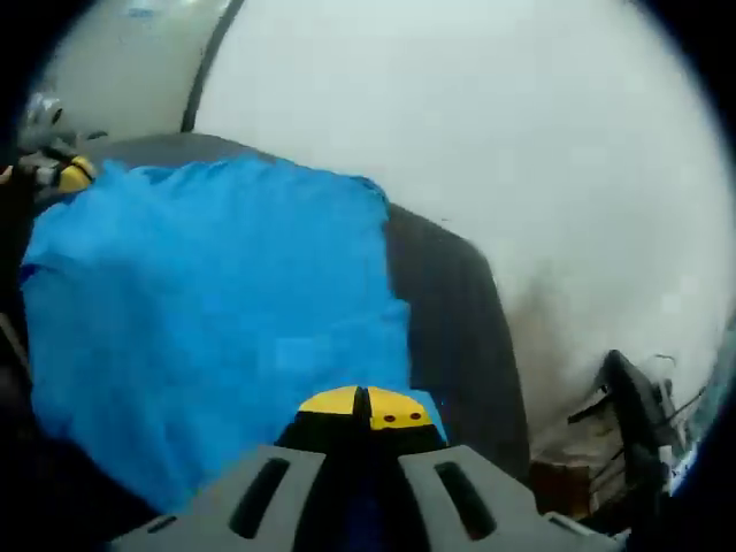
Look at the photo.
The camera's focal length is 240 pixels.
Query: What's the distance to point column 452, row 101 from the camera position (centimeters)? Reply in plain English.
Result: Seen from the camera, point column 452, row 101 lies at a depth of 45.3 centimeters.
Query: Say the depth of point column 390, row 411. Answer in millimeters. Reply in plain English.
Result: Point column 390, row 411 lies at roughly 84 millimeters from the camera.
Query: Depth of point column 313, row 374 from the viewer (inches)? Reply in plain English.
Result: From the viewpoint of this photo, point column 313, row 374 is 5.4 inches away.
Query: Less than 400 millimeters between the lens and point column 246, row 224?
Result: yes
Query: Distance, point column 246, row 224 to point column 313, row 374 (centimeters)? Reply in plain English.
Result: Measured point to point, point column 246, row 224 and point column 313, row 374 are 18.4 centimeters apart.
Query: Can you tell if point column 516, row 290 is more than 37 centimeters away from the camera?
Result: yes
